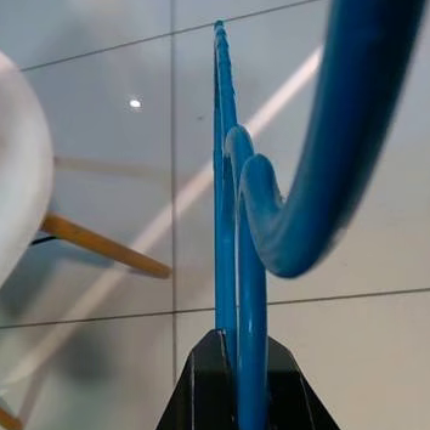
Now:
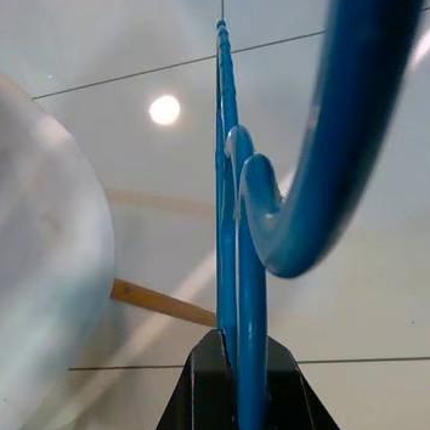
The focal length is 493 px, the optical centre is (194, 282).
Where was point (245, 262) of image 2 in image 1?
on the gripper
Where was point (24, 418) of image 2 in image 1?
out of view
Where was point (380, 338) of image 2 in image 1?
[314, 278]
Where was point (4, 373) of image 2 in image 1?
out of view
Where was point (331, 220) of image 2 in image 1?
on the gripper
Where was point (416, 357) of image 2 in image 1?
[345, 293]
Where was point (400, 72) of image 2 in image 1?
on the gripper
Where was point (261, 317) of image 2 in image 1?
on the gripper
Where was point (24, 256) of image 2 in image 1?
out of view
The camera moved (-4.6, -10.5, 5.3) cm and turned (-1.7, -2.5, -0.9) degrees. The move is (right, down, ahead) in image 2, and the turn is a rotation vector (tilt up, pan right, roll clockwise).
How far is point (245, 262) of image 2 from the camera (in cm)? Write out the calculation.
Same point in image 1: it moves with the camera, so can't triangulate
Estimated depth ≈ 6.8 cm
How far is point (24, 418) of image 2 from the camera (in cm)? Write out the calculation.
Same point in image 1: out of view, so can't triangulate
Estimated depth ≈ 42.1 cm
